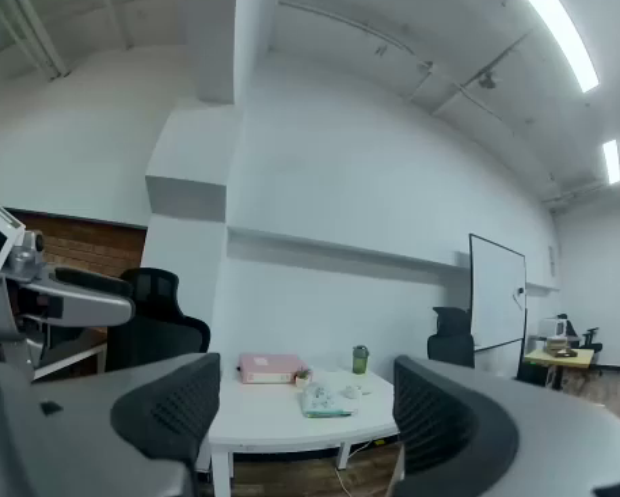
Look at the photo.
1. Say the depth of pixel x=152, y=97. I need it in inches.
40.5in
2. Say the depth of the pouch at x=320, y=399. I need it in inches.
25.7in
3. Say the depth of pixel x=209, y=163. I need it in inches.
33.9in
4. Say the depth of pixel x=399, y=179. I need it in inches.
55.3in
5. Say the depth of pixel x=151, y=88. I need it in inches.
40.6in
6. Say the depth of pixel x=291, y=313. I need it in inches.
45.9in
